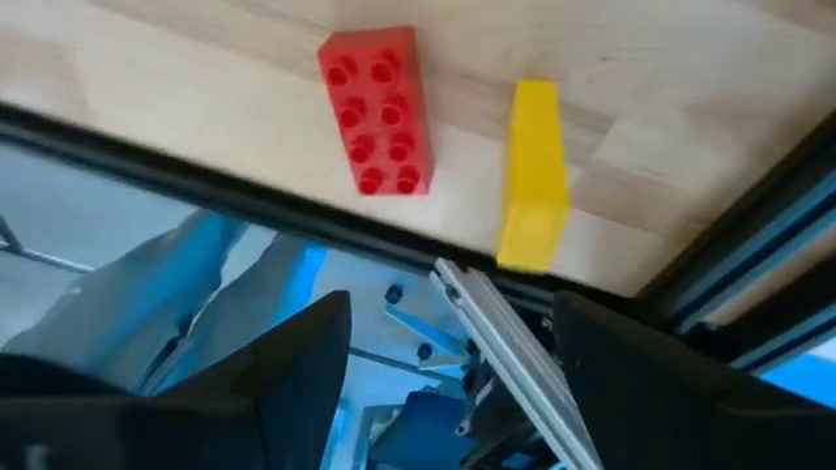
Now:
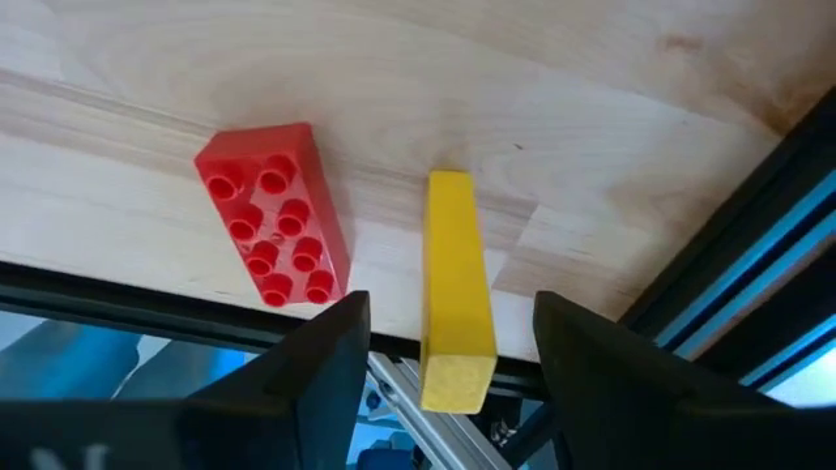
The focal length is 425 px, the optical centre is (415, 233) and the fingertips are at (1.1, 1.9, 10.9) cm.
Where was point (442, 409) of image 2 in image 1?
[513, 261]
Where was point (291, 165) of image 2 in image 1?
[398, 60]
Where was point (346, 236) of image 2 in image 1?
[434, 139]
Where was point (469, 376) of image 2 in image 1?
[543, 224]
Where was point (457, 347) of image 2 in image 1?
[535, 200]
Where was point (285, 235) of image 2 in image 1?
[385, 127]
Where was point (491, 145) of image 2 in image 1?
[579, 55]
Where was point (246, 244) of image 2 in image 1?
[351, 132]
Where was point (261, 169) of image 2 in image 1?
[373, 61]
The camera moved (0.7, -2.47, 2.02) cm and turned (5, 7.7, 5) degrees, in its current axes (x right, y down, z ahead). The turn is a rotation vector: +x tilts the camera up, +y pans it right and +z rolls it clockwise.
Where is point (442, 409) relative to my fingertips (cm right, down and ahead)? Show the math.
Same point in image 1: (513, 261)
Lens distortion: small
Without the rotation = (513, 261) rotated by (-5, -7.7, -5) degrees = (459, 291)
Shift in y = 291 - 409 = -118 px
Pixels from centre = 291 - 233 = 58 px
Depth = (focal length · move down - pixels from centre · move ahead) / shift = (425 · (-2.47) - 58 · 2.02) / (-118) = (-1049.75 - 117.16) / (-118) = -1166.91 / (-118) = 9.9 cm
Right of the camera = (x - centre x) · depth / focal length = (442 - 415) · 9.9 / 425 = 0.6 cm
Down from the camera = (y - centre y) · depth / focal length = (409 - 233) · 9.9 / 425 = 4.1 cm
From the fingertips = (right, down, depth) - fingertips = (0.6, 4.1, 9.9) - (1.1, 1.9, 10.9) = (-0.5, 2.2, -1.0) cm
Between the fingers? maybe
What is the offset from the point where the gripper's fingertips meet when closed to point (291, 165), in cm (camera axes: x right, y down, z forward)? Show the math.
Same point in image 1: (398, 60)
Lens distortion: small
Without the rotation = (398, 60) rotated by (-5, -7.7, -5) degrees = (328, 104)
Shift in y = 104 - 165 = -61 px
Pixels from centre = 104 - 233 = -129 px
Depth = (focal length · move down - pixels from centre · move ahead) / shift = (425 · (-2.47) - (-129) · 2.02) / (-61) = (-1049.75 - (-260.58)) / (-61) = -789.17 / (-61) = 12.9 cm
Right of the camera = (x - centre x) · depth / focal length = (291 - 415) · 12.9 / 425 = -3.8 cm
Down from the camera = (y - centre y) · depth / focal length = (165 - 233) · 12.9 / 425 = -2.1 cm
From the fingertips = (right, down, depth) - fingertips = (-3.8, -2.1, 12.9) - (1.1, 1.9, 10.9) = (-4.9, -4.0, 2.0) cm
Between the fingers? no
